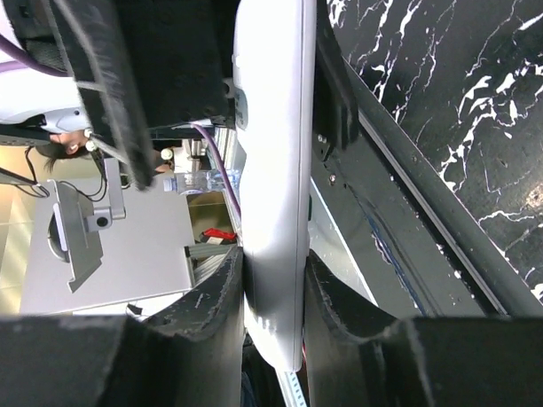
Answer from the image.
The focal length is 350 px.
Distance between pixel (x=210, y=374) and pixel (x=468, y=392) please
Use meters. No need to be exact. 0.04m
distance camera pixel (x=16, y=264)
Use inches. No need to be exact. 93in
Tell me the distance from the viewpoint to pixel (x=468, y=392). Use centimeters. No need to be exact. 3cm
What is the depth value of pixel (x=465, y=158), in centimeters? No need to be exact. 27cm
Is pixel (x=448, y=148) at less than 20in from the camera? yes
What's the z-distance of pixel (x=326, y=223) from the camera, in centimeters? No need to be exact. 49cm
